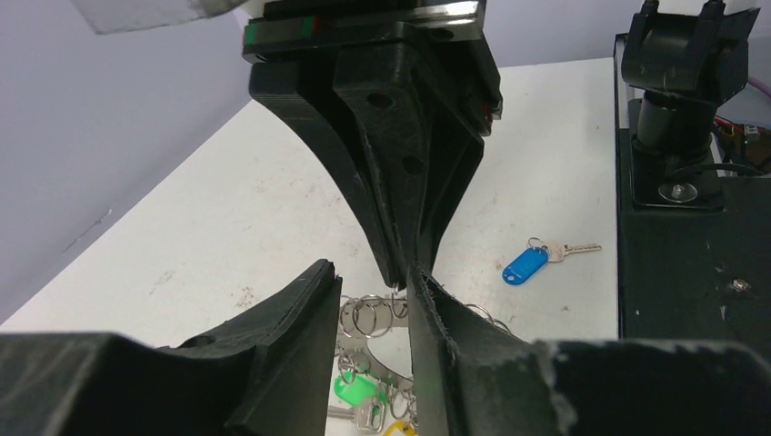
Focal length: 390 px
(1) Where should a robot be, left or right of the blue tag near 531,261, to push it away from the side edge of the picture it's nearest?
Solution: right
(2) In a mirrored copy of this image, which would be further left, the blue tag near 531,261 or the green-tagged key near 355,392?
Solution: the blue tag
